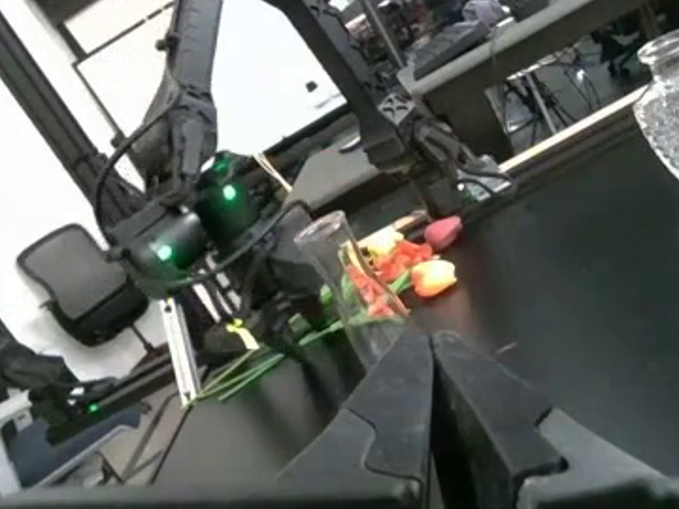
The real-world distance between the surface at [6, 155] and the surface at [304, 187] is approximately 2.81 metres.
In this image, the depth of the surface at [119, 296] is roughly 3.70 metres.
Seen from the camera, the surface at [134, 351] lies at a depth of 3.79 metres.
